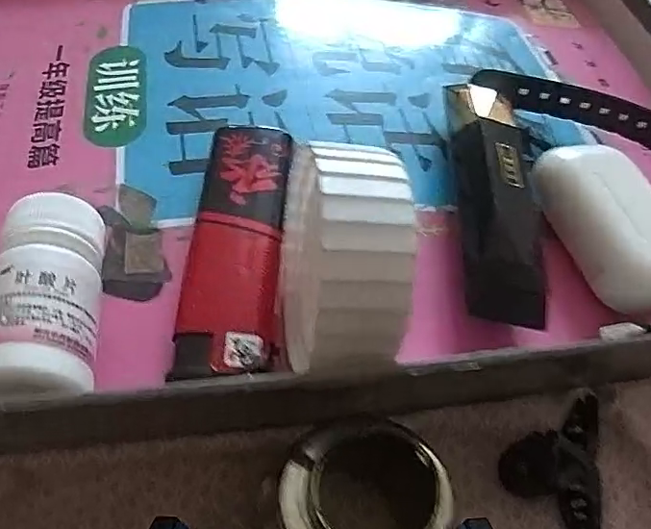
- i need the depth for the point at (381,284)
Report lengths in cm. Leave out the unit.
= 10.4
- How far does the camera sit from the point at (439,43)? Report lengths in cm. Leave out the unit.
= 22.6
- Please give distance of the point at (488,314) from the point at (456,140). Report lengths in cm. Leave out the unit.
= 5.8
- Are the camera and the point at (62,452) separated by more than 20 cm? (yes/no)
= no
